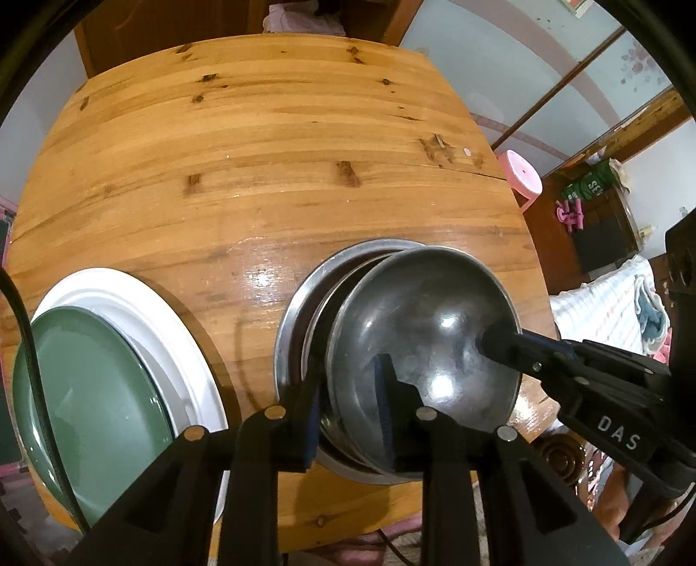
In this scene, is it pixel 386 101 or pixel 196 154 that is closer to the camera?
pixel 196 154

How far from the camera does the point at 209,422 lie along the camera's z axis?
0.140 m

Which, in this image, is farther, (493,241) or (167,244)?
(493,241)

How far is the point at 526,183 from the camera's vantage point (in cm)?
91.9

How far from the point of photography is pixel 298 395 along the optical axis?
93 millimetres

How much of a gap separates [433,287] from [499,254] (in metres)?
0.176

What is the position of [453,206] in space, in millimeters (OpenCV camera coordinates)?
(111, -92, 252)

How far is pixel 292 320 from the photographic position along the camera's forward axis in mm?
135

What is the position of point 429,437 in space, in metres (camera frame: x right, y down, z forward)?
(0.024, 0.041, 0.067)

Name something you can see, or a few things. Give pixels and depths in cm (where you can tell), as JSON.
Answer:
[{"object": "green plate", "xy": [86, 391]}, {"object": "small round stainless-steel bowl", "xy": [428, 344], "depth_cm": 13.8}, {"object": "larger stainless-steel bowls", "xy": [300, 305], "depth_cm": 13.8}, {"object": "white plate", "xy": [174, 321], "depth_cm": 14.7}, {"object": "round wooden bench", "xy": [260, 165], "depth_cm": 20.7}]

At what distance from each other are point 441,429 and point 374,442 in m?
0.061

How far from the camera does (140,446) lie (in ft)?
0.395

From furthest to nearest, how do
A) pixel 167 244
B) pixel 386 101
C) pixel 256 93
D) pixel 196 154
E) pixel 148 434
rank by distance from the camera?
pixel 386 101 > pixel 256 93 > pixel 196 154 > pixel 167 244 > pixel 148 434

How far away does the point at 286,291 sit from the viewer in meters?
0.190

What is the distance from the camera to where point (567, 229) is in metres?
1.474

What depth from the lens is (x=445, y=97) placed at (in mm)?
312

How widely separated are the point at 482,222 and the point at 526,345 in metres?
0.189

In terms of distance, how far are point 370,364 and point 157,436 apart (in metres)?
0.145
